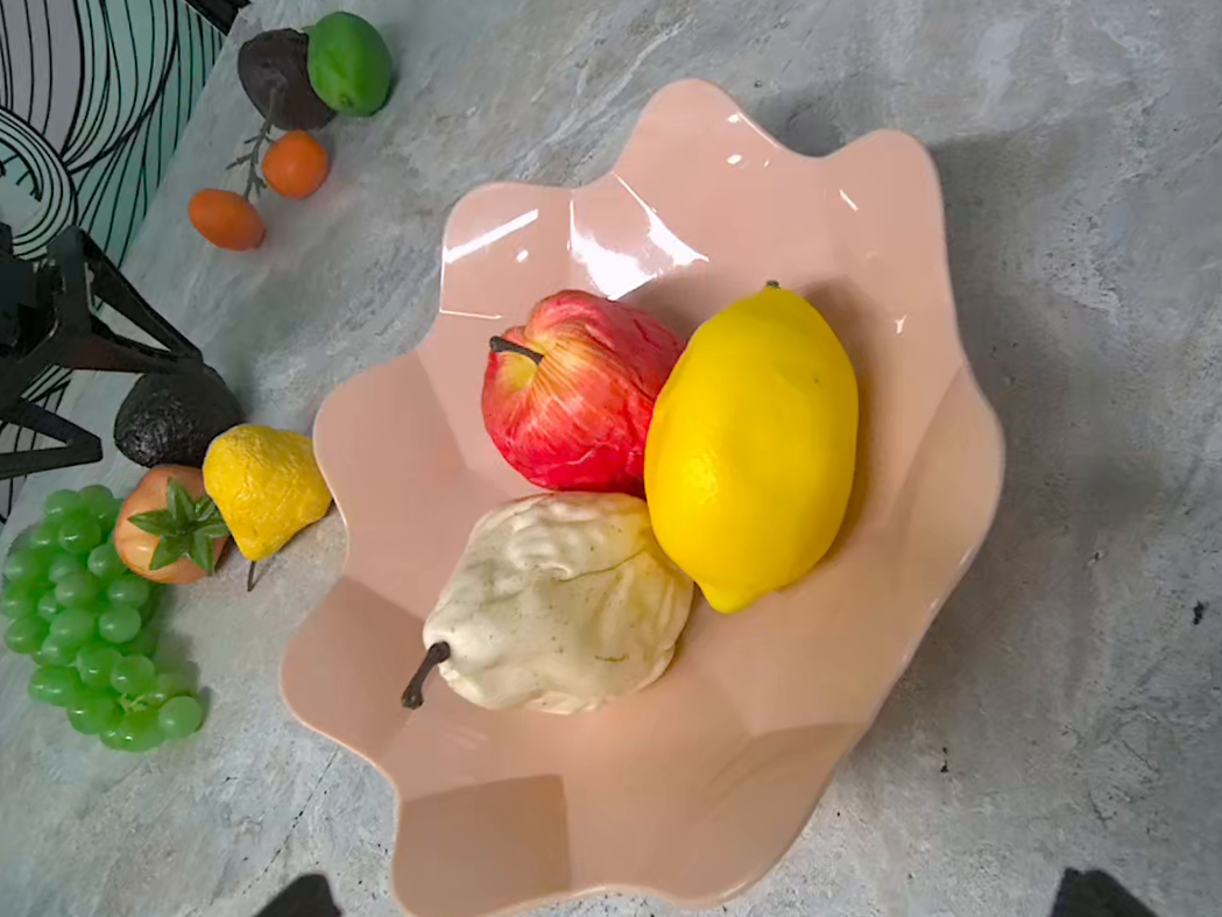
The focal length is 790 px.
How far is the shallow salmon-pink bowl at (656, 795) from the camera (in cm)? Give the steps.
Real size ≈ 24.0 cm
Opposite edges: (394, 875), (879, 132)
Size in pixels = √((879 - 394)² + (875 - 132)²) = 887 px
Depth = focal length · real size / size in pixels = 790 · 24.0 / 887 = 21.4 cm
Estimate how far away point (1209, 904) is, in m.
0.18
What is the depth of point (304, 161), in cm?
51.2
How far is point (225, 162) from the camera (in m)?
0.62
